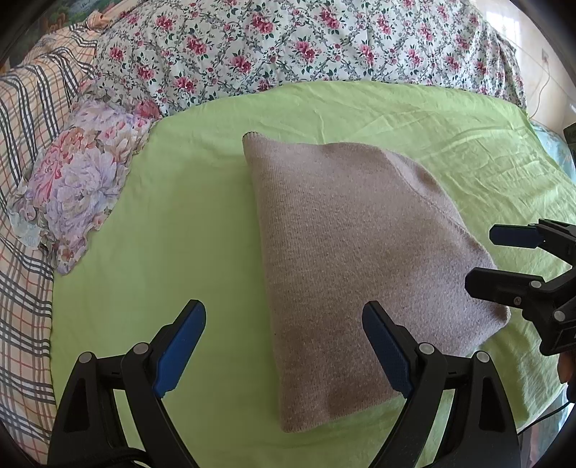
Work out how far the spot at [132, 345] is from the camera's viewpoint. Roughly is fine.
0.19m
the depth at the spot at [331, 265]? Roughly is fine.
0.16m
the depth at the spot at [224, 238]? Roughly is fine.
0.26m
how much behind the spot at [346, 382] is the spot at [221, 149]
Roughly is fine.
0.23m
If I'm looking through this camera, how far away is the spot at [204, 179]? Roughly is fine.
0.33m
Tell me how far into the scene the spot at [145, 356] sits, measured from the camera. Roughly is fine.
0.06m
